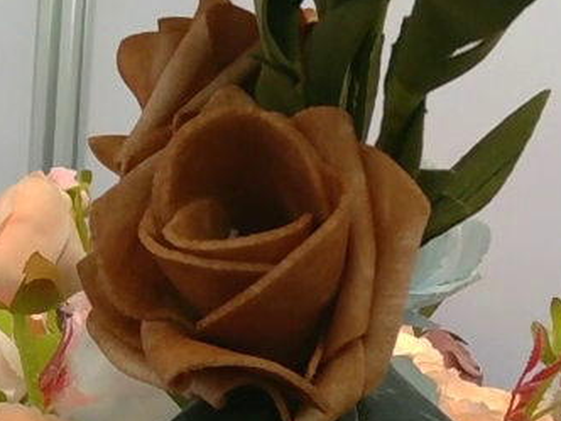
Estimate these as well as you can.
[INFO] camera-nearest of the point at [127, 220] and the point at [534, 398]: the point at [127, 220]
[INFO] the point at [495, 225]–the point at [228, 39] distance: 0.456 metres
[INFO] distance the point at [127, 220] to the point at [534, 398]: 0.145 metres
